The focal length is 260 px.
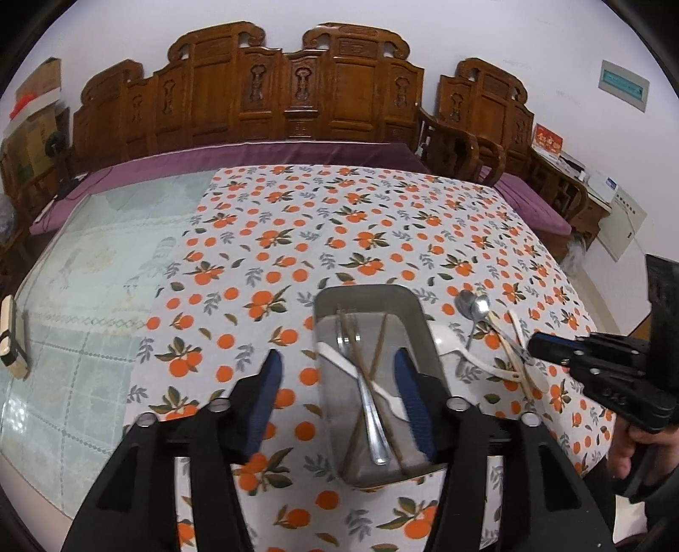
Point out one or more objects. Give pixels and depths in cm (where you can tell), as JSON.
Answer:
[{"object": "small wooden block", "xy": [11, 340]}, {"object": "steel fork", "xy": [368, 408], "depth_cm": 24.9}, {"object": "white plastic knife", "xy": [335, 356], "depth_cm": 28.4}, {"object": "white ladle spoon", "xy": [447, 342], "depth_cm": 31.7}, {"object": "metal tray", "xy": [365, 292], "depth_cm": 30.4}]

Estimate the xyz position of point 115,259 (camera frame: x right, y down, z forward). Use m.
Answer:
(-0.425, -0.056, 0.359)

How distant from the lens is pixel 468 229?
0.512m

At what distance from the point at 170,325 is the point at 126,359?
8.4cm

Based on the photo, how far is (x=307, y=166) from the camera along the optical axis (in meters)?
0.622

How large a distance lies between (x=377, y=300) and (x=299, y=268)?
0.128 metres

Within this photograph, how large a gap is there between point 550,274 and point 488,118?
46.70 inches

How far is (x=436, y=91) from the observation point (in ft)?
3.381

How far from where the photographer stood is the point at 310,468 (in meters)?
0.208

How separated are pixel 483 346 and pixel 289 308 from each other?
27.3 centimetres

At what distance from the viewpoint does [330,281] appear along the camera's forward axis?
1.204ft

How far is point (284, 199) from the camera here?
505 millimetres

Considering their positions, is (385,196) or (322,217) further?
(385,196)

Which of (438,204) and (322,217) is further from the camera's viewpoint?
(438,204)

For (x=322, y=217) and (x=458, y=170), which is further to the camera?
(x=458, y=170)

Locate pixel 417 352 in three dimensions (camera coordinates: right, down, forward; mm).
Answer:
(93, 76, 295)

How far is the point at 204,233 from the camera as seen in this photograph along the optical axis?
1.357ft

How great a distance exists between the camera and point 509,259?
461mm
